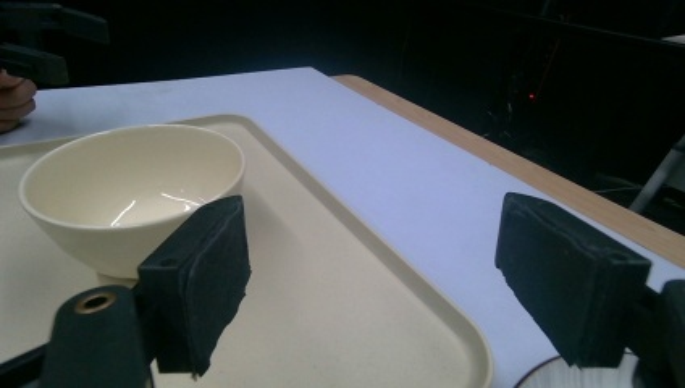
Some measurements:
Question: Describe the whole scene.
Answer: A cream bowl sits on a beige tray on a pale tabletop with a wooden edge. Dark gripper fingers reach in from the lower left and lower right, and part of a round striped item shows at the bottom edge. The background is very dark, with a small red light, and part of a hand is visible at the far left.

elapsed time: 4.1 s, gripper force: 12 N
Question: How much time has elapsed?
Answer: 4.1 s

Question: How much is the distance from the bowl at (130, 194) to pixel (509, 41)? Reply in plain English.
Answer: Roughly 63.1 inches in a straight line.

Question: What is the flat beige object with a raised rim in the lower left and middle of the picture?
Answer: It is a tray.

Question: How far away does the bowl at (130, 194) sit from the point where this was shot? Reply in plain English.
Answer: Depth: 10.6 inches.

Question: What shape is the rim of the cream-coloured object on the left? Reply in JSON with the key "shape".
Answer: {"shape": "round"}

